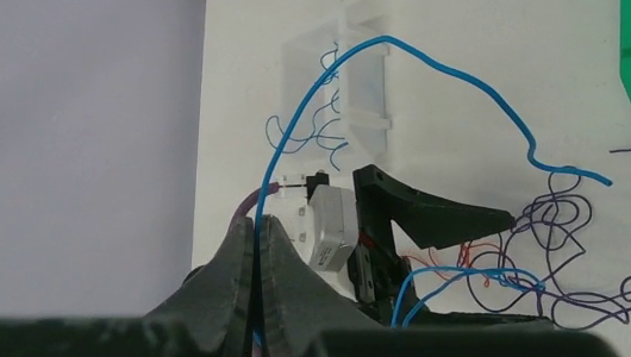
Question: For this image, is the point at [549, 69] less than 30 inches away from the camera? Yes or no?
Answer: yes

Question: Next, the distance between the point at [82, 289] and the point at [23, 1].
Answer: 19 inches

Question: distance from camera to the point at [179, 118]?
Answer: 37 inches

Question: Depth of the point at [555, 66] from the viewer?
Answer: 19 inches

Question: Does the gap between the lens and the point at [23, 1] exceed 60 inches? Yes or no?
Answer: no

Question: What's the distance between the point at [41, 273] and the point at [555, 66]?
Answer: 30 inches

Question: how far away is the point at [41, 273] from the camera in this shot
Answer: 31 inches

